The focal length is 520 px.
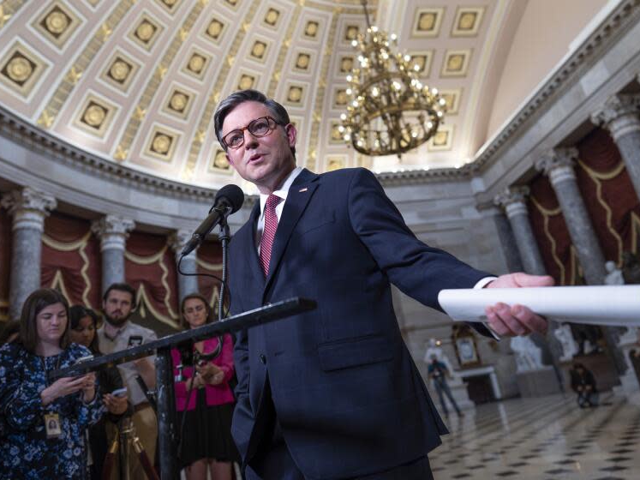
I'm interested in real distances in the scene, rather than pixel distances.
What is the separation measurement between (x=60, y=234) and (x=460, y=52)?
1350 centimetres

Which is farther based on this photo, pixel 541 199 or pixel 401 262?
pixel 541 199

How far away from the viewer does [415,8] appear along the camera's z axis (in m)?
16.2

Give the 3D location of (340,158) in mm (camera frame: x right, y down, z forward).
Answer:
(736, -2945, 18818)

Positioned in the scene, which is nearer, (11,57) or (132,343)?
(132,343)

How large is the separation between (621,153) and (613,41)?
2513 millimetres

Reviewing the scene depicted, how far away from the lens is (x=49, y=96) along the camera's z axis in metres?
12.7

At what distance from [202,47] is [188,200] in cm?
459

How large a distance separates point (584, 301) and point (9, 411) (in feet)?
10.5

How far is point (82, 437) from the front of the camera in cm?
325

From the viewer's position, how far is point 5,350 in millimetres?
3172

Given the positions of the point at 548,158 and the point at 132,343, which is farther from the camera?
the point at 548,158

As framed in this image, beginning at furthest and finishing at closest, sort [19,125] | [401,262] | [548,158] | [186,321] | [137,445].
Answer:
1. [548,158]
2. [19,125]
3. [186,321]
4. [137,445]
5. [401,262]

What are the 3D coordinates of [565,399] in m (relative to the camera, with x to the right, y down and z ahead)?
(5.86, 3.81, 12.59)

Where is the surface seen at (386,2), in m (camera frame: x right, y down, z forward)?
(2.08, -7.40, 16.30)

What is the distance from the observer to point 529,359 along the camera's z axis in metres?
15.0

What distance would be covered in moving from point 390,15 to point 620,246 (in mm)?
9464

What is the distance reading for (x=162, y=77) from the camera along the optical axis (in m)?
15.2

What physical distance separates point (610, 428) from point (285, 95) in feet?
45.4

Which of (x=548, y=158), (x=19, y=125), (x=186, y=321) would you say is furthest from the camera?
(x=548, y=158)

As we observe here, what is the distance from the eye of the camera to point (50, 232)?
41.3 feet

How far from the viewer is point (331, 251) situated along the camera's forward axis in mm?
1558

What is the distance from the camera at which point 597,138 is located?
13711mm
